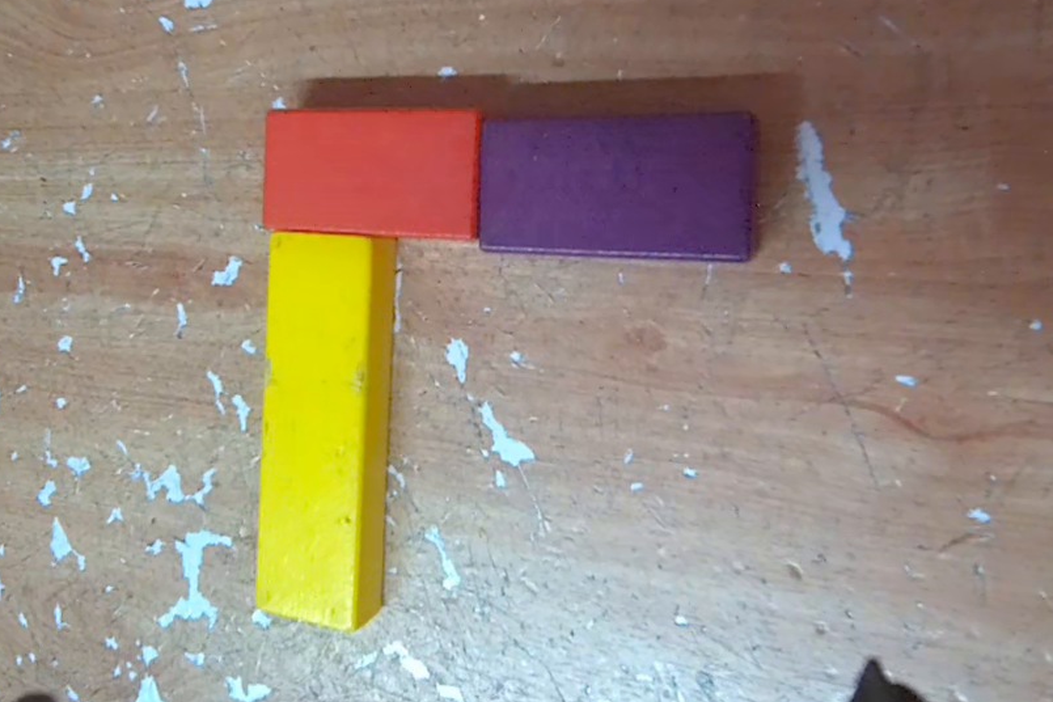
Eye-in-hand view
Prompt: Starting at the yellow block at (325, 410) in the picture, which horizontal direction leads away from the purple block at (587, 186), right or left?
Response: left

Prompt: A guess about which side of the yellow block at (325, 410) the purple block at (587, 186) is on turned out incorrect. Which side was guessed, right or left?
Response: left

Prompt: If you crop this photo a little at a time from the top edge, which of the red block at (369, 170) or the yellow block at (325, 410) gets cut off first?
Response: the red block

